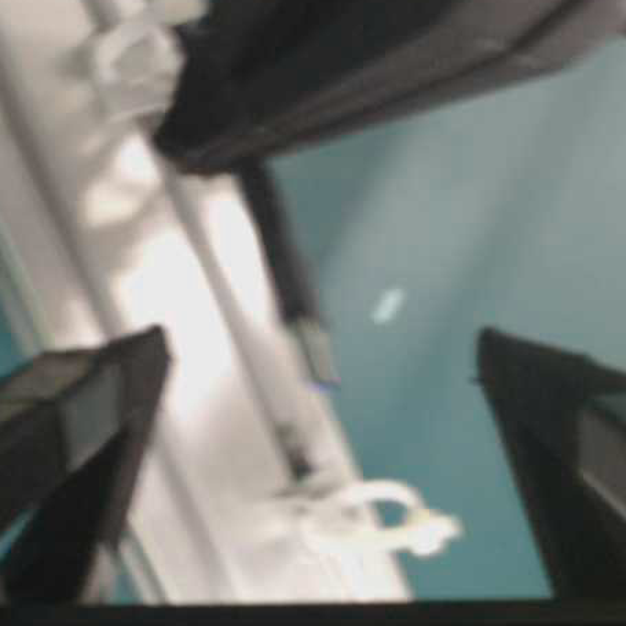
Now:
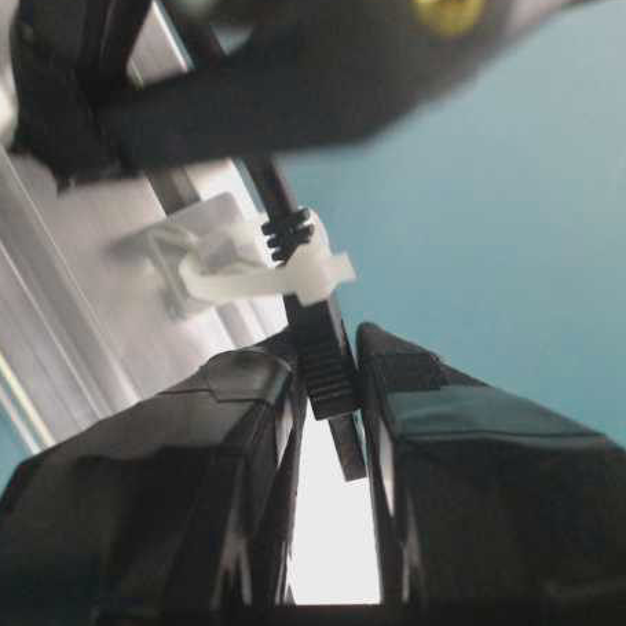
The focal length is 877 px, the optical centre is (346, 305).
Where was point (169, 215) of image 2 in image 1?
[295, 480]
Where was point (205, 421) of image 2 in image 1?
on the gripper
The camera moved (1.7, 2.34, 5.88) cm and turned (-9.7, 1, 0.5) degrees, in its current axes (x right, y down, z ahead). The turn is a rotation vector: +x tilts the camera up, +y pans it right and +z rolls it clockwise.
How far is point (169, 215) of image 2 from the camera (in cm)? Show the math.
Same point in image 1: (295, 480)
Lens distortion: small
Corrected for the turn = (295, 480) rotated by (9.7, -1, -0.5) degrees = (282, 330)
Shift in y = 330 - 215 = 115 px
Pixels from centre = 330 - 305 = 25 px
Depth = (focal length * move down - pixels from centre * move ahead) / shift = (877 * 2.34 - 25 * 5.88) / 115 = (2052.18 - 147) / 115 = 1905.18 / 115 = 16.6 cm
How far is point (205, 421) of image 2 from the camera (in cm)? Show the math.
Same point in image 1: it moves with the camera, so can't triangulate
Depth: about 10.3 cm
